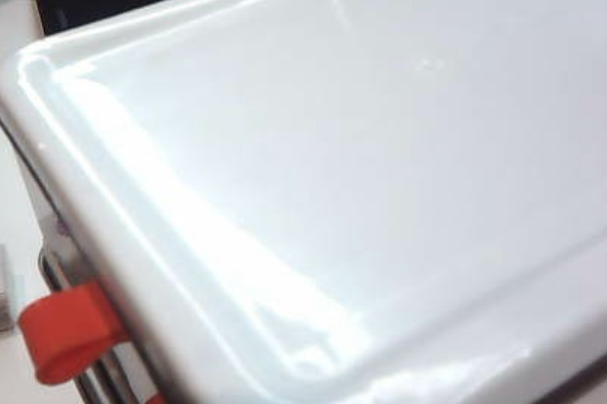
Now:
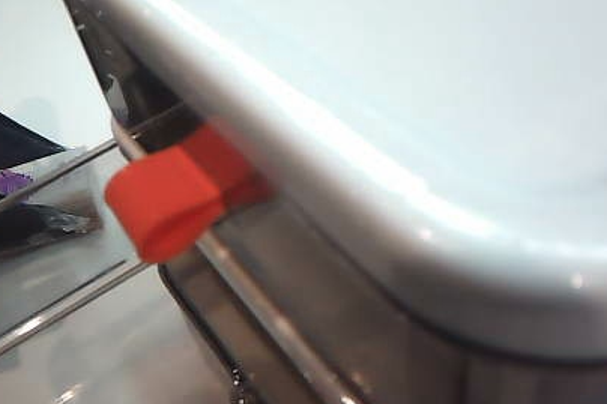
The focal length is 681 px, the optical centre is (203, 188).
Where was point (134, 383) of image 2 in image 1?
out of view
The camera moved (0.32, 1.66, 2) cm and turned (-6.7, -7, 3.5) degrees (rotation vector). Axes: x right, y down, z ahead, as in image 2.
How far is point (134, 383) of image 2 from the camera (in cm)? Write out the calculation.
In image 1: out of view, so can't triangulate
Depth by eye ≈ 34.3 cm
